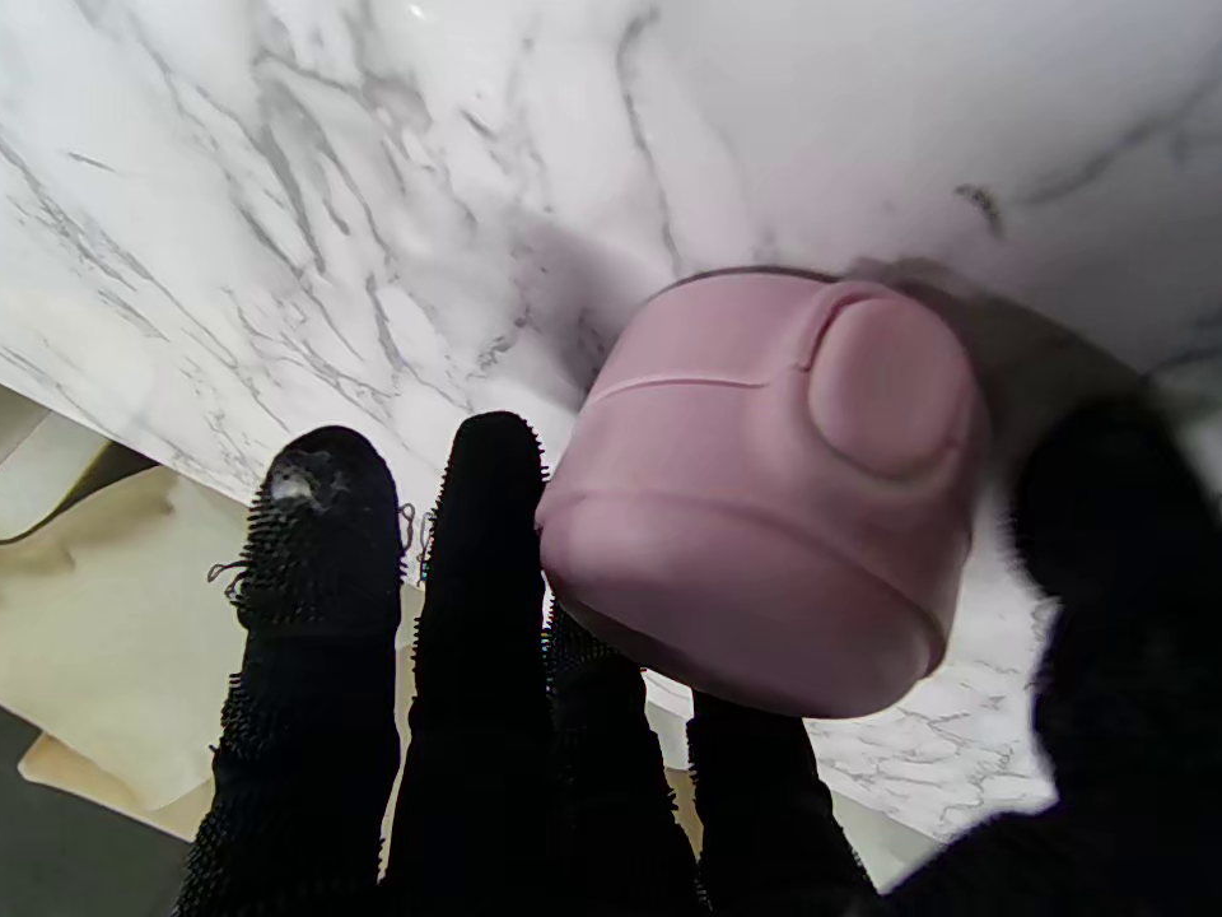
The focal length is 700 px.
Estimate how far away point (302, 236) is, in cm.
13.7
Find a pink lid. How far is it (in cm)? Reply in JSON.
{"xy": [768, 489], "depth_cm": 7.9}
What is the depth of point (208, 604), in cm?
40.0
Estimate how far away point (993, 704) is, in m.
0.20
